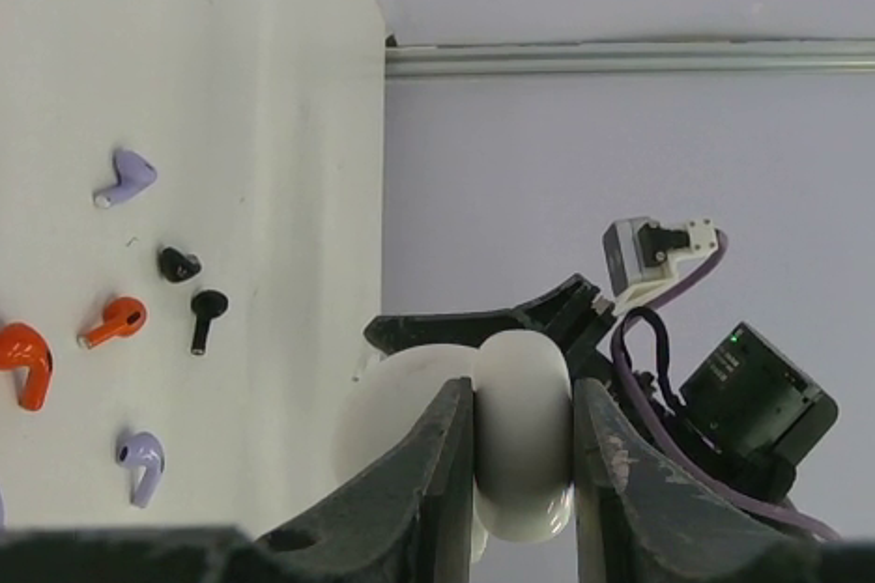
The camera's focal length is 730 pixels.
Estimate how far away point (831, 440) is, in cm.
85.3
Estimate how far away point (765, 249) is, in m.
0.887
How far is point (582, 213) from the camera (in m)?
0.894
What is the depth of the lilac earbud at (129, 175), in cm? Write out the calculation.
Physical size ≈ 2.2 cm
Edge pixels: (118, 203), (139, 155)
Apparent size = √((139 − 118)² + (203 − 155)²) = 52 px
Depth = focal length × physical size / apparent size = 730 × 2.2 / 52 = 30.9 cm
